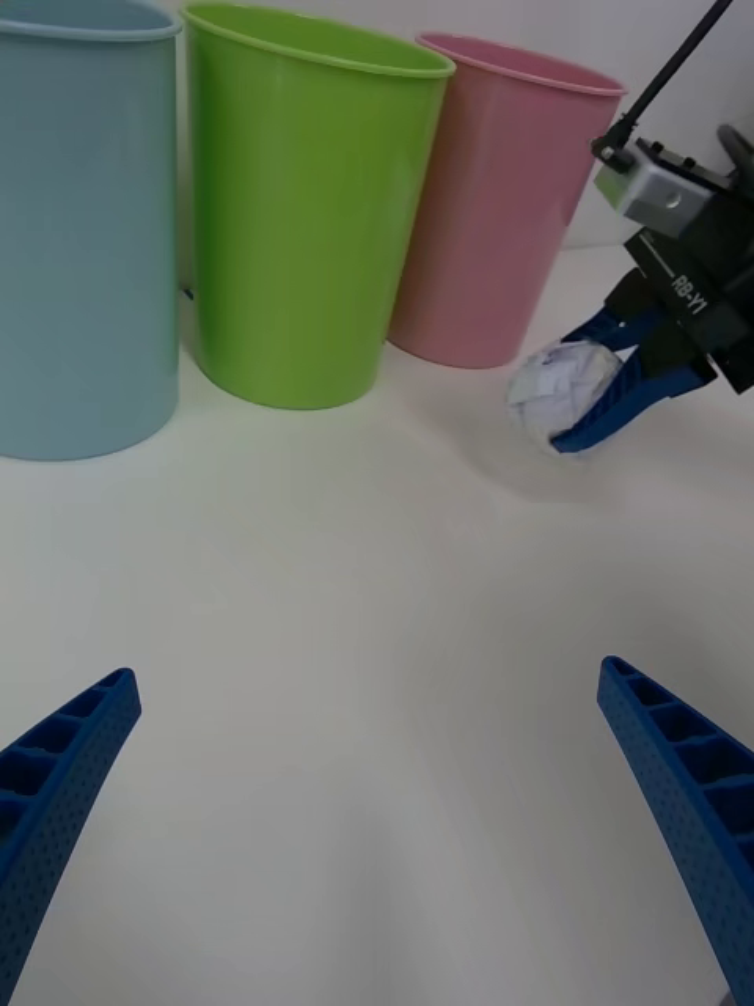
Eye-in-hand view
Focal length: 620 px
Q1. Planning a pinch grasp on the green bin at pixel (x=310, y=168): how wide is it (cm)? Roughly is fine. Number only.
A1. 14

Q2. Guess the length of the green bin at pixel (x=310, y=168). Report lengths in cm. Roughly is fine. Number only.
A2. 26

